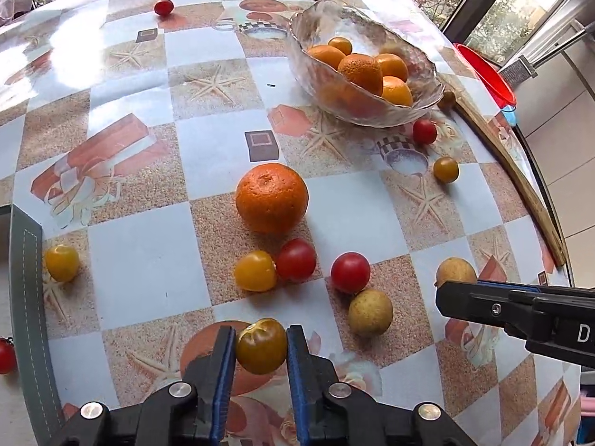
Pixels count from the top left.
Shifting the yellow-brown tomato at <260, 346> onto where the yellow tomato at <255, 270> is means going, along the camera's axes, 0.3 cm left, 2.8 cm up and 3.7 cm forward.
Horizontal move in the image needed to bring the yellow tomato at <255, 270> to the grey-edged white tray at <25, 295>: left.
